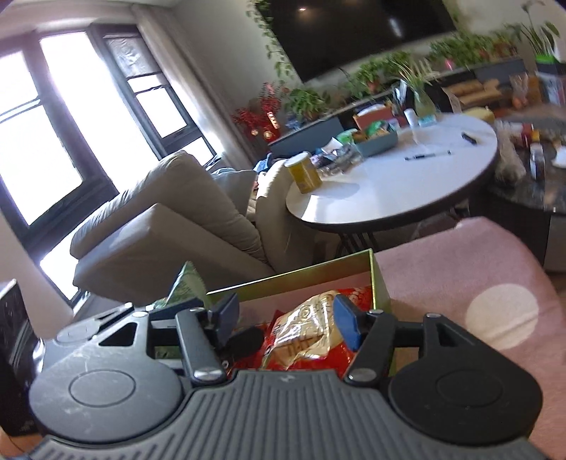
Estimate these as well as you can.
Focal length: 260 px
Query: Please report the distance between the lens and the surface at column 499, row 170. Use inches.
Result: Approx. 19.7 inches
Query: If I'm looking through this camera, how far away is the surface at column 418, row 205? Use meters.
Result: Approx. 0.519 meters
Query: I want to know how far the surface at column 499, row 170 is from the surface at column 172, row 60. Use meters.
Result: Approx. 2.397 meters
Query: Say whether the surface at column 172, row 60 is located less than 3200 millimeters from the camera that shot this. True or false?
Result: True
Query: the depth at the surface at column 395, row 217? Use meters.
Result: Approx. 0.540 meters
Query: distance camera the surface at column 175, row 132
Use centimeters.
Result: Approx. 191.3 centimeters
